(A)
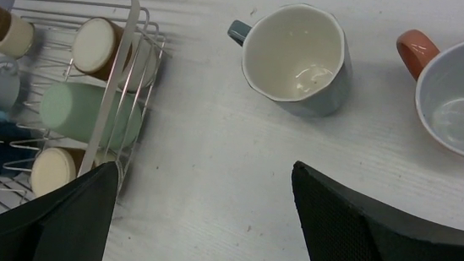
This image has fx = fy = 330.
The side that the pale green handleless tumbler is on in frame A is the left.
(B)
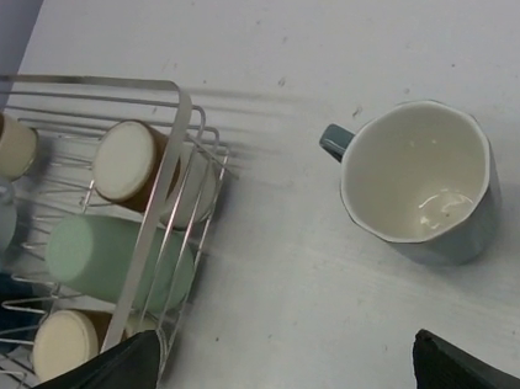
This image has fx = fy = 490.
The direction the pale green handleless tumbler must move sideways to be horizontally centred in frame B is right.
